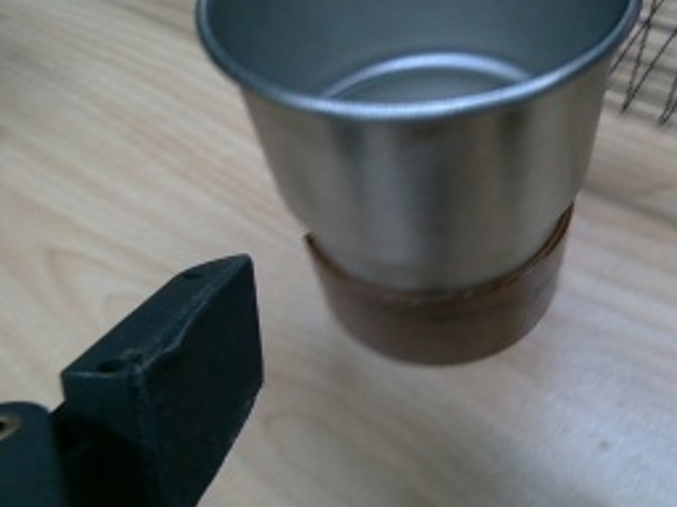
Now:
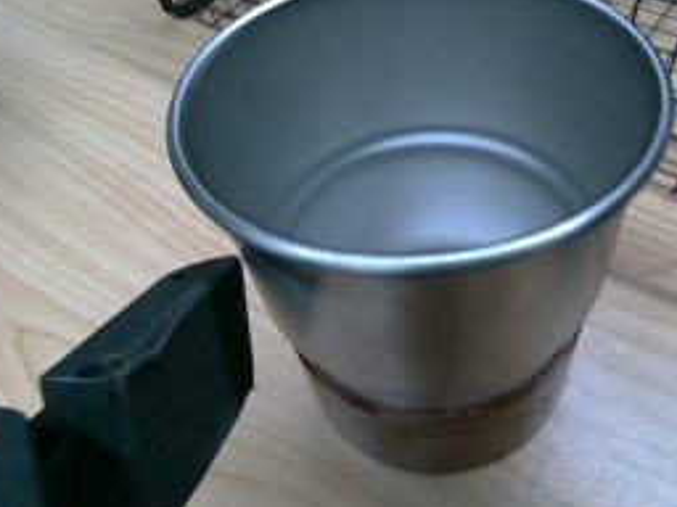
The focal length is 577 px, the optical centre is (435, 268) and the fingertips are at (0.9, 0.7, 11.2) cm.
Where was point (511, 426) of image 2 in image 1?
[506, 313]
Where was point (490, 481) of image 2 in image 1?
[489, 374]
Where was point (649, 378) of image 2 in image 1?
[635, 284]
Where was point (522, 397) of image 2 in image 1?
[515, 281]
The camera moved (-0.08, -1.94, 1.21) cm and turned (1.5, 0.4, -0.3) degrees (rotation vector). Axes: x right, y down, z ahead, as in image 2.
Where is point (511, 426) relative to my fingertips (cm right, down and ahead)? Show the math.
Same point in image 1: (506, 313)
Lens distortion: small
Corrected for the turn = (506, 313) rotated by (-1.5, -0.4, 0.3) degrees = (502, 329)
Disparity in y = 329 - 426 = -97 px
Pixels from centre = 329 - 268 = 61 px
Depth = (focal length × move down - pixels from centre × move ahead) / disparity = (577 × (-1.94) - 61 × 1.21) / (-97) = (-1119.38 - 73.81) / (-97) = -1193.19 / (-97) = 12.3 cm
Right of the camera = (x - centre x) × depth / focal length = (511 - 435) × 12.3 / 577 = 1.6 cm
Down from the camera = (y - centre y) × depth / focal length = (426 - 268) × 12.3 / 577 = 3.4 cm
Offset = (right, down, depth) - fingertips = (1.6, 3.4, 12.3) - (0.9, 0.7, 11.2) = (0.7, 2.7, 1.1) cm
Would the fingertips close on that exact spot? no
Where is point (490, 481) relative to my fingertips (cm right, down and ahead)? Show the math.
Same point in image 1: (489, 374)
Lens distortion: small
Corrected for the turn = (489, 374) rotated by (-1.5, -0.4, 0.3) degrees = (485, 390)
Disparity in y = 390 - 481 = -91 px
Pixels from centre = 390 - 268 = 122 px
Depth = (focal length × move down - pixels from centre × move ahead) / disparity = (577 × (-1.94) - 122 × 1.21) / (-91) = (-1119.38 - 147.62) / (-91) = -1267 / (-91) = 13.9 cm
Right of the camera = (x - centre x) × depth / focal length = (490 - 435) × 13.9 / 577 = 1.3 cm
Down from the camera = (y - centre y) × depth / focal length = (481 - 268) × 13.9 / 577 = 5.1 cm
Offset = (right, down, depth) - fingertips = (1.3, 5.1, 13.9) - (0.9, 0.7, 11.2) = (0.4, 4.4, 2.7) cm
Would the fingertips close on that exact spot? no
